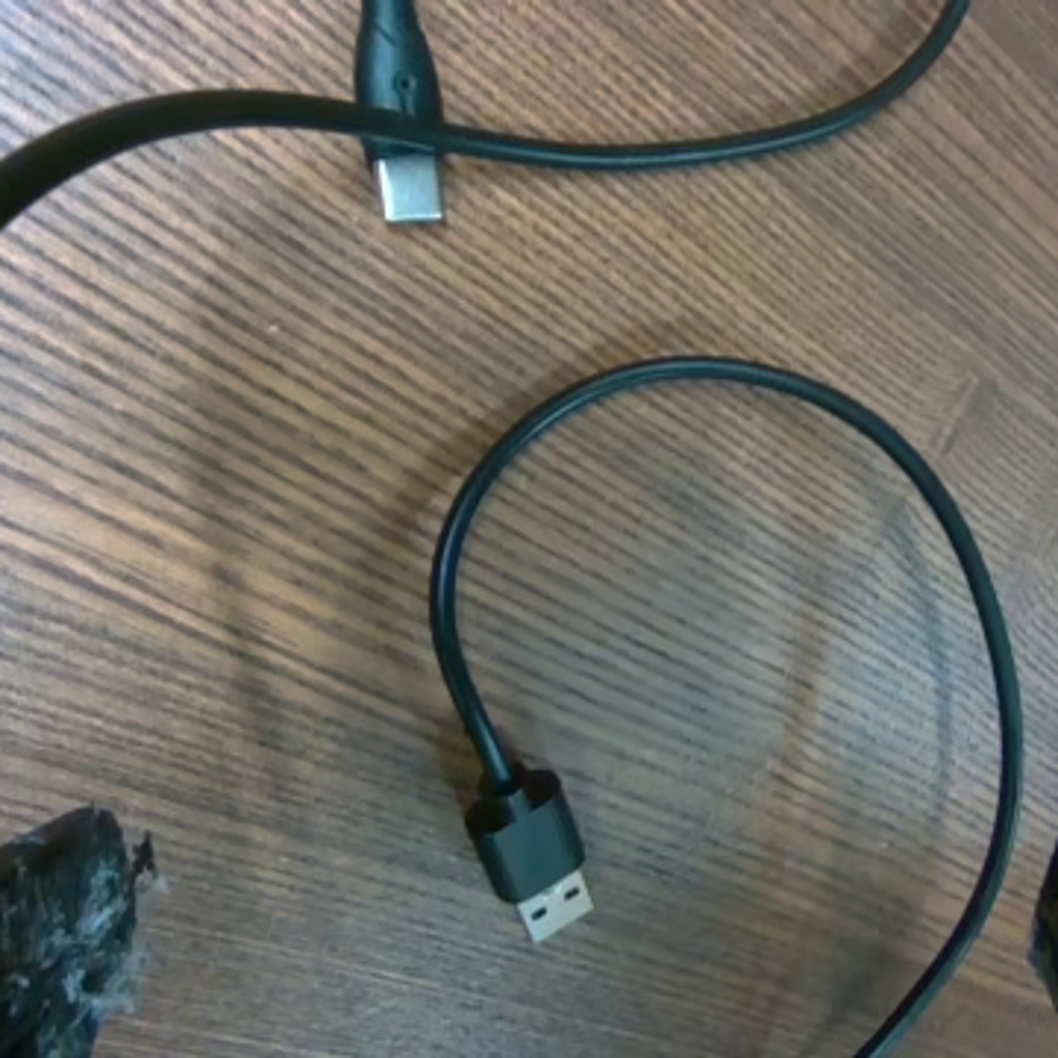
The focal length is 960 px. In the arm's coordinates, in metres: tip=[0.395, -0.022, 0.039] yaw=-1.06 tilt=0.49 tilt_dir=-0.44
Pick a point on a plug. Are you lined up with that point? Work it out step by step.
Plug: pixel (521, 824)
Spot straight below the gripper: (460, 710)
Offset right in the image ≈ 0.009 m
Offset up in the image ≈ -0.017 m
Image right, in the arm's axes = (cos(yaw), sin(yaw)) = (cos(-1.06), sin(-1.06)) = (0.489, -0.872)
Image up, in the arm's axes = (-sin(yaw), cos(yaw)) = (0.872, 0.489)
Move = offset right × image right + offset up × image up = 0.009 × (0.489, -0.872) + (-0.017) × (0.872, 0.489) = (-0.010, -0.016) m
New position = tip + move = (0.395, -0.022) + (-0.010, -0.016) = (0.385, -0.038) m
Length of the move = √((-0.010)² + (-0.016)²) = 0.019 m
Lined up (within 0.02 m)? 0.019 < 0.02, so yes
